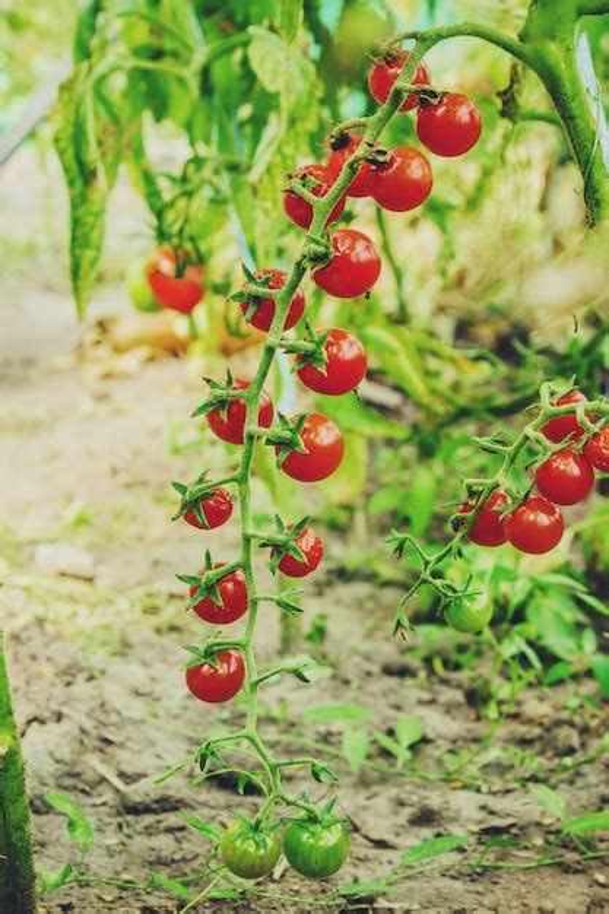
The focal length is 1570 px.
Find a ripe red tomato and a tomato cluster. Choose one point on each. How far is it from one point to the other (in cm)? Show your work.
Ripe red tomato: pixel (316, 450), depth ≈ 61.5 cm
Tomato cluster: pixel (551, 488), depth ≈ 63.6 cm
Difference across the image ≈ 9.7 cm
Depth difference = 63.6 − 61.5 = 2.1 cm
Total distance = √(difference across the image² + depth difference²) = √(9.7² + 2.1²) = 9.9 cm
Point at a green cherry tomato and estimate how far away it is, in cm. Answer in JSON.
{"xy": [316, 847], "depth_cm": 62.3}
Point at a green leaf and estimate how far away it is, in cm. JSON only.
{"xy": [336, 714], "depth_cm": 82.8}
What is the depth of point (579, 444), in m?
0.627
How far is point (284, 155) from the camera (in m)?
0.919
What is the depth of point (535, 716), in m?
0.966
